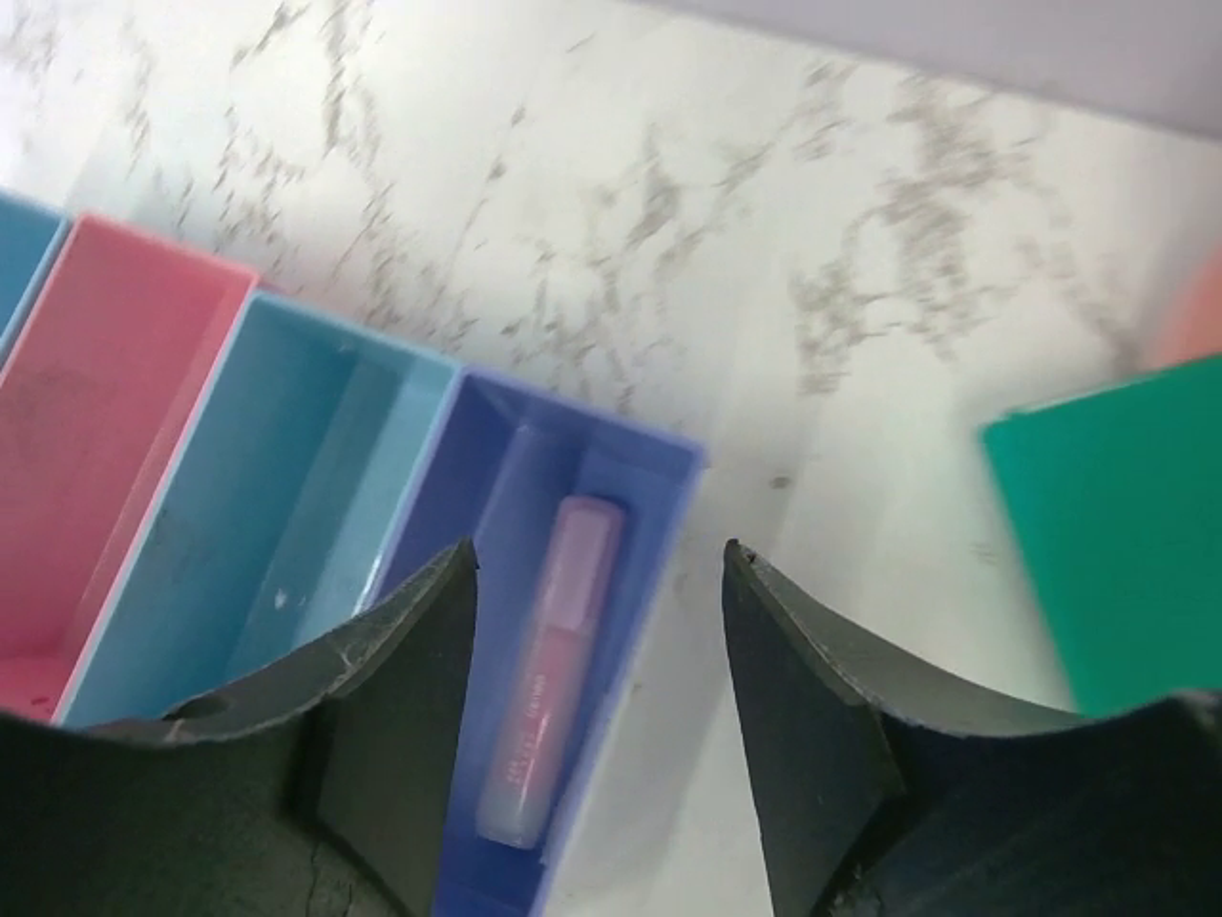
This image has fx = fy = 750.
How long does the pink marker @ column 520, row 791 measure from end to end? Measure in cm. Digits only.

11.8

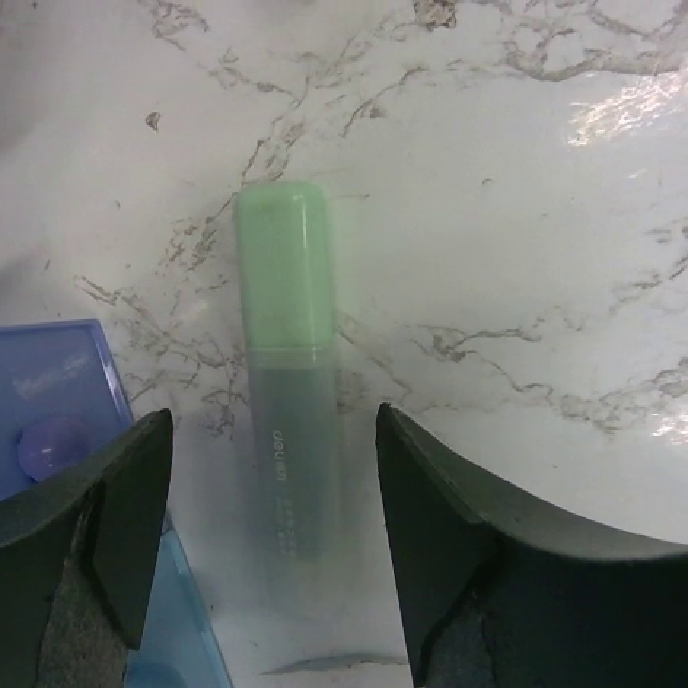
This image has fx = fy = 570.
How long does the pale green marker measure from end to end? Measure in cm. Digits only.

10.2

